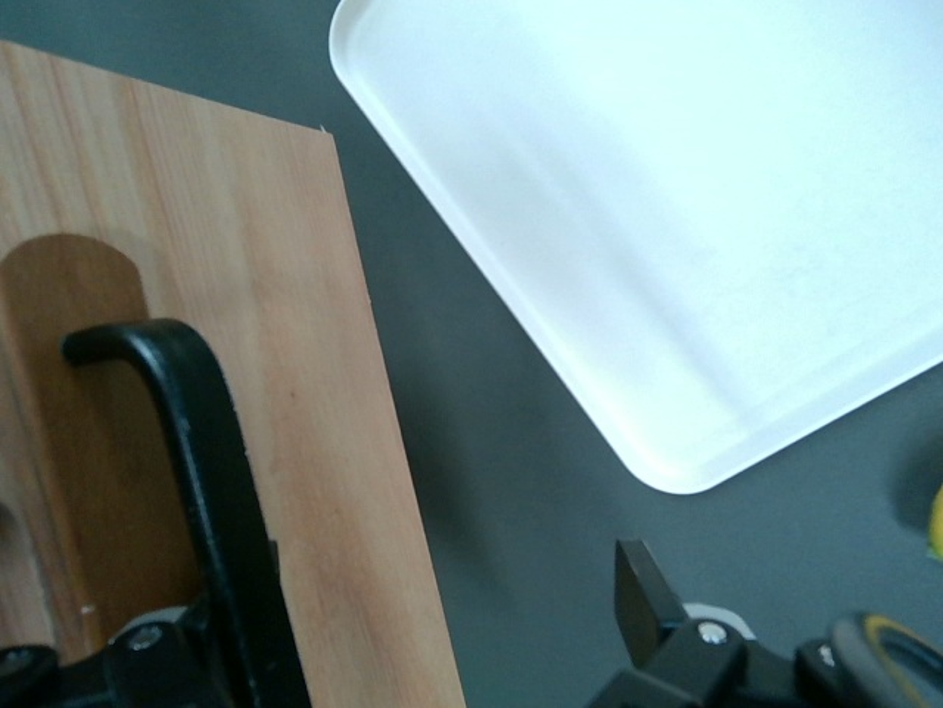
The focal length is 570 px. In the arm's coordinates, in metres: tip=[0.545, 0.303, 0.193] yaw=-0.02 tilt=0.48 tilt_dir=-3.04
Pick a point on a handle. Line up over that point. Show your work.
Handle: pixel (207, 441)
Spot straight below the gripper: (625, 383)
Gap right in the image ≈ -0.022 m
Gap up in the image ≈ 0.044 m (as if seen from straight overhead; perspective puts the point's pixel below the landing spot)
Image right, in the arm's axes = (cos(yaw), sin(yaw)) = (cos(-0.02), sin(-0.02)) = (1.000, -0.020)
Image up, in the arm's axes = (-sin(yaw), cos(yaw)) = (0.020, 1.000)
Move = gap right × image right + gap up × image up = -0.022 × (1.000, -0.020) + 0.044 × (0.020, 1.000) = (-0.021, 0.044) m
Goal = tip + move = (0.545, 0.303) + (-0.021, 0.044) = (0.524, 0.347) m
Distance to move = √((-0.021)² + 0.044²) = 0.049 m
Already lined up (within 0.02 m)? 0.049 ≥ 0.02, so no
